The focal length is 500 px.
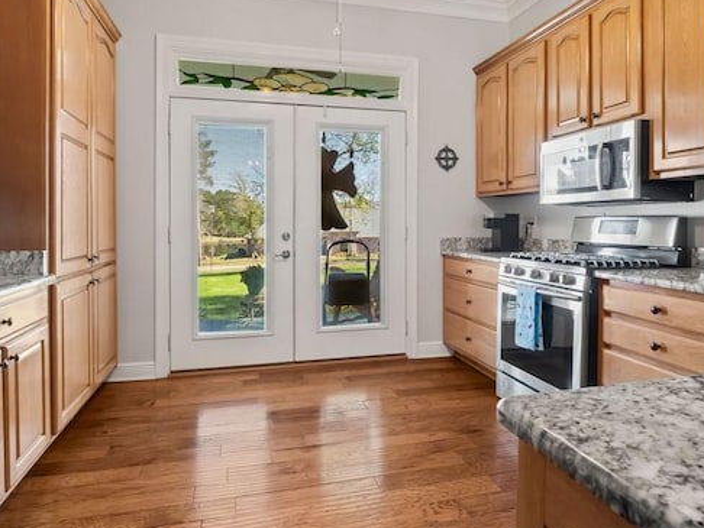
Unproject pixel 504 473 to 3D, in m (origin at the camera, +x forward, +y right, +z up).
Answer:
(2.23, 0.68, -0.94)

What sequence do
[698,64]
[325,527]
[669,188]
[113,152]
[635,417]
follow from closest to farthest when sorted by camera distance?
[635,417]
[325,527]
[698,64]
[669,188]
[113,152]

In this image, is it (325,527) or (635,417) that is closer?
(635,417)

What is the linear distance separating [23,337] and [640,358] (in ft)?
8.54

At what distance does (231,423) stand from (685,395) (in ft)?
8.20

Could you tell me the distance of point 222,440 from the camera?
256cm

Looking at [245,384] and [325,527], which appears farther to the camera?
[245,384]

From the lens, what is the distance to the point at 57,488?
209 cm

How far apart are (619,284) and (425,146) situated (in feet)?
6.86

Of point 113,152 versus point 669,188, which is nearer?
point 669,188

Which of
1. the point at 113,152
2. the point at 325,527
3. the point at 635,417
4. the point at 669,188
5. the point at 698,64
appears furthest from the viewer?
the point at 113,152

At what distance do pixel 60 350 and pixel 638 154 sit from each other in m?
2.98

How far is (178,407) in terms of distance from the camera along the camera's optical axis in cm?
301

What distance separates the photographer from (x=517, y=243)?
155 inches

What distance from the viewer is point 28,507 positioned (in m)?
1.94

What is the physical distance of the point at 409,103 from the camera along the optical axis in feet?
13.0

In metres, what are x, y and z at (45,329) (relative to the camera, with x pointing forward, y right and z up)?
(2.19, -1.36, -0.29)

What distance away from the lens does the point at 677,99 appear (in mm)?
2321

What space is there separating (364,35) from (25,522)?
11.9ft

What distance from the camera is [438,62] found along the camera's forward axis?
4019 mm

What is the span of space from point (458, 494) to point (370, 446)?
56 centimetres

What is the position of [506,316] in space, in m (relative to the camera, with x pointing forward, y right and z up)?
(3.13, 0.97, -0.33)

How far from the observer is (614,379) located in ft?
7.75
